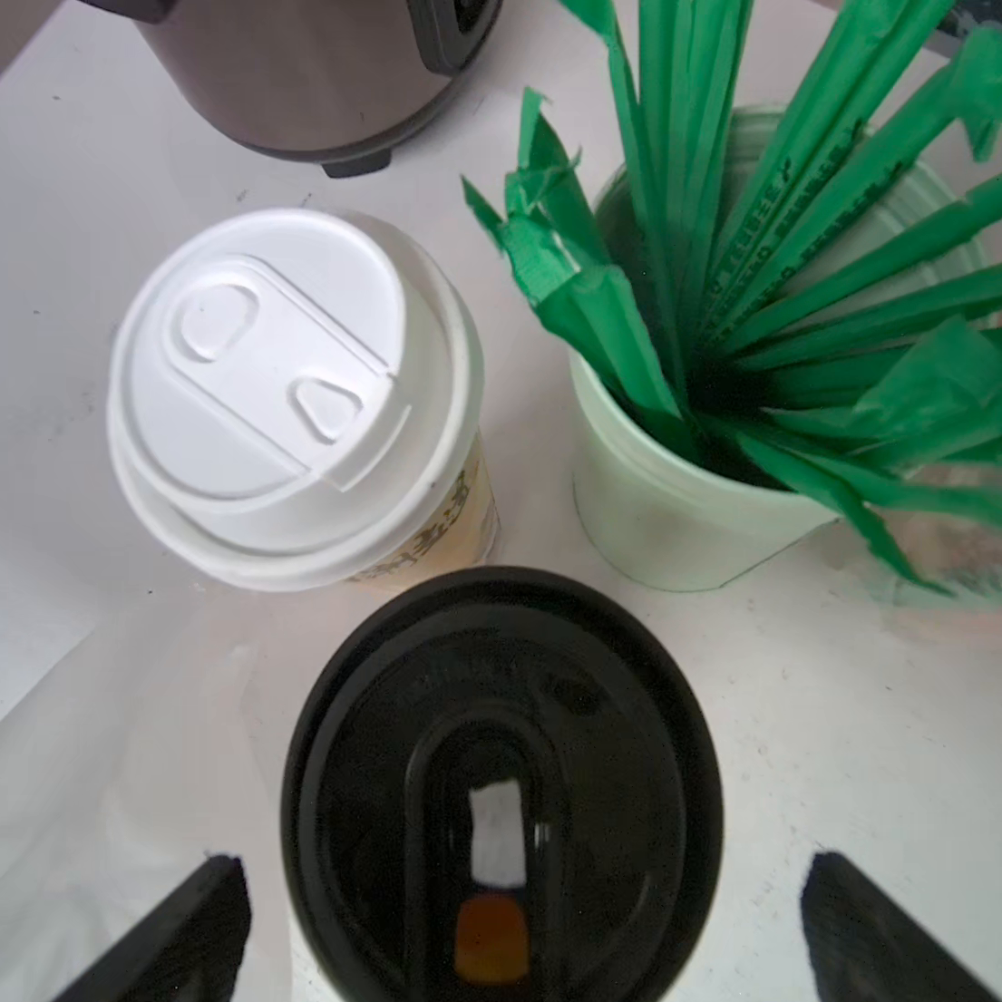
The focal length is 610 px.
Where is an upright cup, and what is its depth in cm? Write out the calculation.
Pixel: (500, 735)
Endpoints: (280, 821), (723, 821)
Size in the image = 723 - 280 = 443 px
Real size ≈ 8.4 cm
Distance from the camera = focal length × real size / size in the image = 610 × 8.4 / 443 = 11.6 cm
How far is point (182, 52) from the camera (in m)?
0.280
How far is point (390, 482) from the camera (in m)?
0.133
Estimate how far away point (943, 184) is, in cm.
15.7
